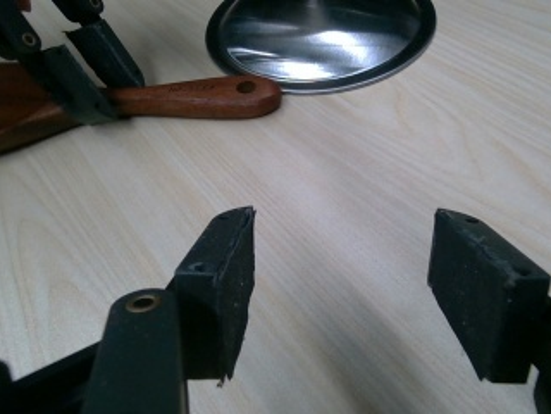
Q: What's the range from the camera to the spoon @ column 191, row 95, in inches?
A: The spoon @ column 191, row 95 sits about 7.8 in away.
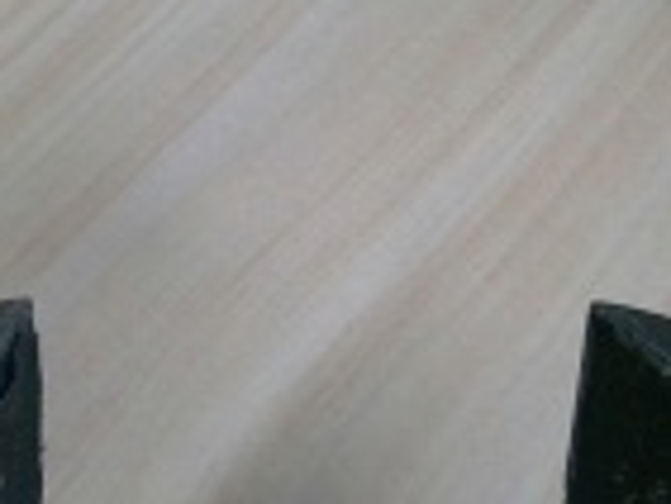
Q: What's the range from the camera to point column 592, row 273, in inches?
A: Point column 592, row 273 sits about 7.1 in away.
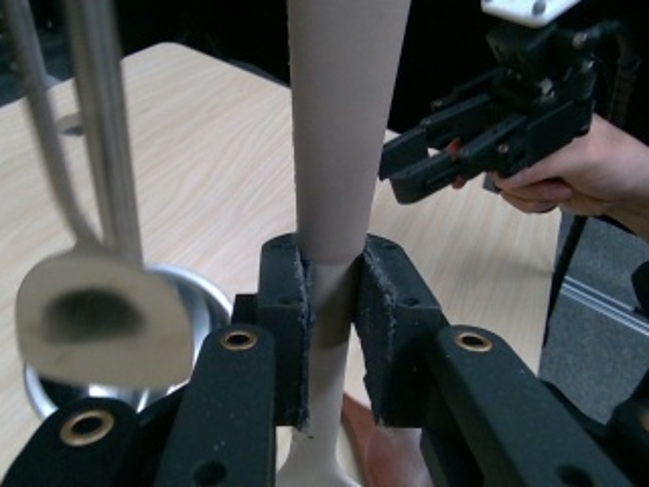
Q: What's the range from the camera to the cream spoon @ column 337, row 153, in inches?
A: The cream spoon @ column 337, row 153 sits about 3.0 in away.
